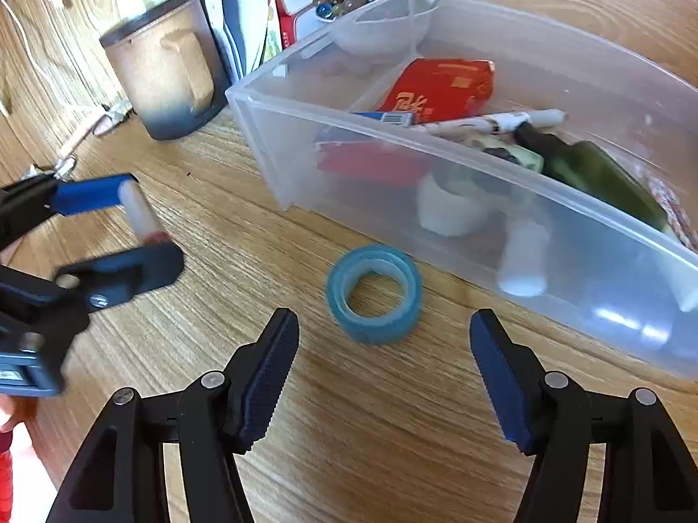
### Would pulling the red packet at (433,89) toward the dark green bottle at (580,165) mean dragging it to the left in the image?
No.

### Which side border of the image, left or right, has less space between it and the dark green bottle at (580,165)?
Right.

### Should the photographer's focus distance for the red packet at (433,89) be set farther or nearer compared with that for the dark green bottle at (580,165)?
Farther.

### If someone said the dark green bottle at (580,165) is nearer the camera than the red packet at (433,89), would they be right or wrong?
Right.

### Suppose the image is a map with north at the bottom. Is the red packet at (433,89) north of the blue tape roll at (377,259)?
No.

